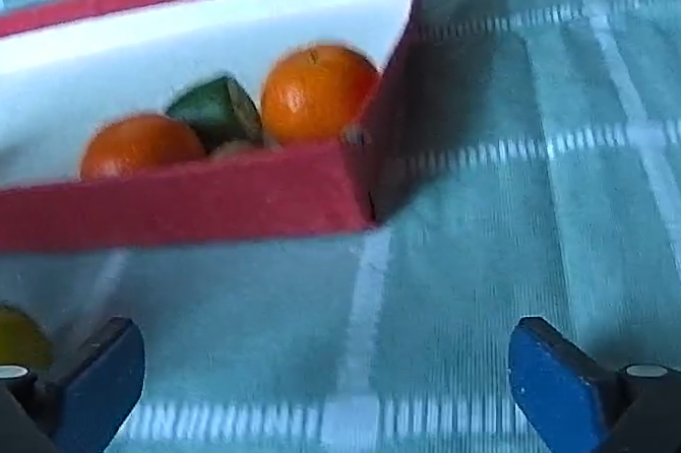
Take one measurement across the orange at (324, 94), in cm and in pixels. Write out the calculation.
True size: about 4.1 cm
Edges: (259, 94), (374, 94)
Size in pixels = 374 - 259 = 115 px
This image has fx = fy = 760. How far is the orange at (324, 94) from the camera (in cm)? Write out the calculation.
Depth = focal length * true size / size in pixels = 760 * 4.1 / 115 = 27.1 cm
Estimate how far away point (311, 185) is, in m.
0.221
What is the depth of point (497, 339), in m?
0.179
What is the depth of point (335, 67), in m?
0.256
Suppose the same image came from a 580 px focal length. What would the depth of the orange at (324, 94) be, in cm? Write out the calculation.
Depth = focal length * true size / size in pixels = 580 * 4.1 / 115 = 20.7 cm
